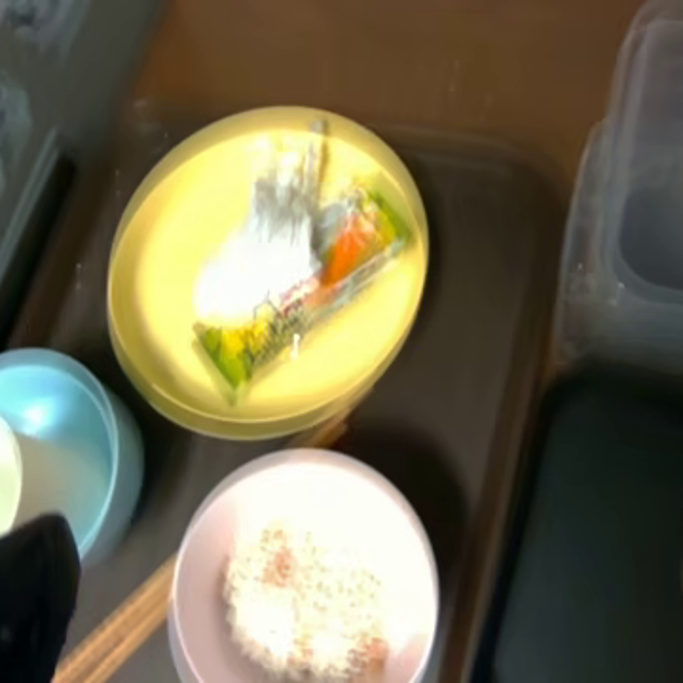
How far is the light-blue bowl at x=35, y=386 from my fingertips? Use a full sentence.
From the fingertips, the distance to the light-blue bowl at x=35, y=386 comes to 30.2cm.
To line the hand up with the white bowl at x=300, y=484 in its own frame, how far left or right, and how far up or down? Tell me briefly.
It's 3.3cm to the left and 11.6cm down.
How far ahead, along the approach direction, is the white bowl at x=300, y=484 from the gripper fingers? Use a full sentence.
The approach depth from the fingertips to the white bowl at x=300, y=484 is about 16.8cm.
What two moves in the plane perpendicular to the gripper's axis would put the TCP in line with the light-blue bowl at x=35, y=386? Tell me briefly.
Move the gripper 18.4cm to the left and 9.2cm down.
